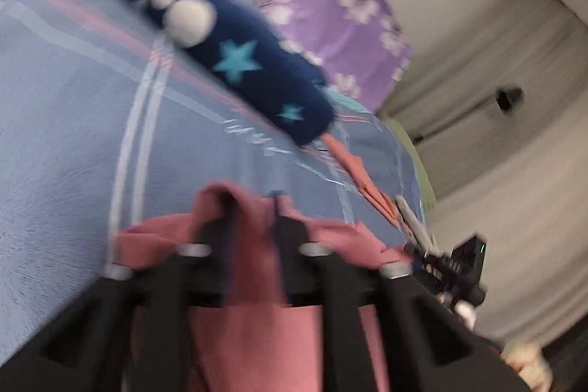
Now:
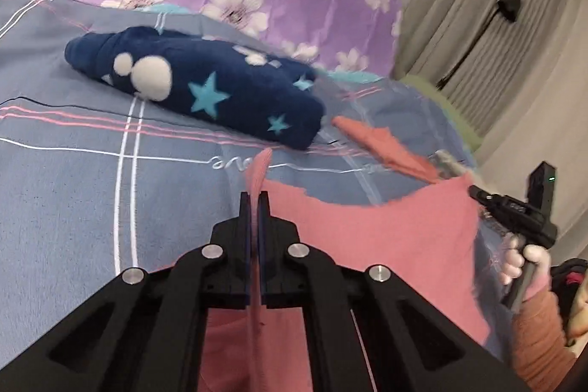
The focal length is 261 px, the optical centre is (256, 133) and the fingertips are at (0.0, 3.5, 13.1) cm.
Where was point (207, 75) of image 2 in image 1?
[245, 41]
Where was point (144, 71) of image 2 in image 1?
[187, 10]
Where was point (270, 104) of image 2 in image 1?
[293, 92]
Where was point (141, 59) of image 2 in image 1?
out of view
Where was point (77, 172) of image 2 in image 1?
[90, 82]
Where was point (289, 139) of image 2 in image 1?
[296, 131]
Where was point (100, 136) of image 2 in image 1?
[121, 55]
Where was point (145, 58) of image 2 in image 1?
out of view
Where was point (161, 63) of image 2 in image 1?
[206, 11]
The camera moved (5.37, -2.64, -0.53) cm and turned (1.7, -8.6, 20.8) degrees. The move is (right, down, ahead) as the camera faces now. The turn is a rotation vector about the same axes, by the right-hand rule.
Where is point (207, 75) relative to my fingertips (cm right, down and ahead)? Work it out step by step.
Same point in image 1: (245, 41)
Lens distortion: small
Corrected for the turn = (245, 41) rotated by (-1.7, 8.6, -20.8) degrees = (253, 53)
Disparity in x = 253 − 207 = 46 px
Pixels from centre = 253 − 256 = -3 px
Depth = (focal length × move right − pixels from centre × move ahead) / disparity = (261 × 5.37 − (-3) × (-0.53)) / 46 = (1401.57 − 1.59) / 46 = 1399.98 / 46 = 30.4 cm
Right of the camera ≈ -5.9 cm
Down from the camera ≈ -6.9 cm
Offset = (right, down, depth) − fingertips = (-5.9, -6.9, 30.4) − (0.0, 3.5, 13.1) = (-5.9, -10.4, 17.3) cm
Between the fingers? no
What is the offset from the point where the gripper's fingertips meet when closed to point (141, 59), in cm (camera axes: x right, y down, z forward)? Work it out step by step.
Same point in image 1: out of view, so can't triangulate
Estimated depth ≈ 30.3 cm
Right of the camera ≈ -14.8 cm
Down from the camera ≈ -9.5 cm
Offset = (right, down, depth) − fingertips = (-14.8, -9.5, 30.3) − (0.0, 3.5, 13.1) = (-14.8, -13.0, 17.2) cm
Between the fingers? no
